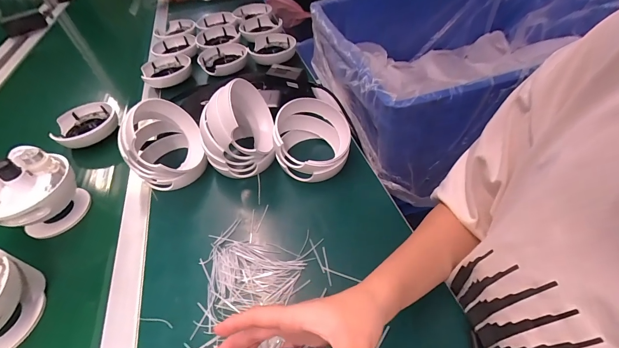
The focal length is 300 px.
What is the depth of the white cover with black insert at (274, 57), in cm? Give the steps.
Edges: (248, 51), (296, 43)
Physical size ≈ 12.1 cm
Size in pixels = √((296 - 248)² + (51 - 43)²) = 49 px
Depth = focal length · physical size / size in pixels = 300 · 12.1 / 49 = 74.1 cm
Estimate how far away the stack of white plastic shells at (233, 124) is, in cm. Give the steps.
Edges: (237, 78), (237, 178)
Physical size ≈ 15.7 cm
Size in pixels = 178 - 78 = 100 px
Depth = focal length · physical size / size in pixels = 300 · 15.7 / 100 = 47.1 cm
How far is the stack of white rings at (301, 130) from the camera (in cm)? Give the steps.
Edges: (310, 97), (310, 182)
Physical size ≈ 13.3 cm
Size in pixels = 182 - 97 = 85 px
Depth = focal length · physical size / size in pixels = 300 · 13.3 / 85 = 46.9 cm
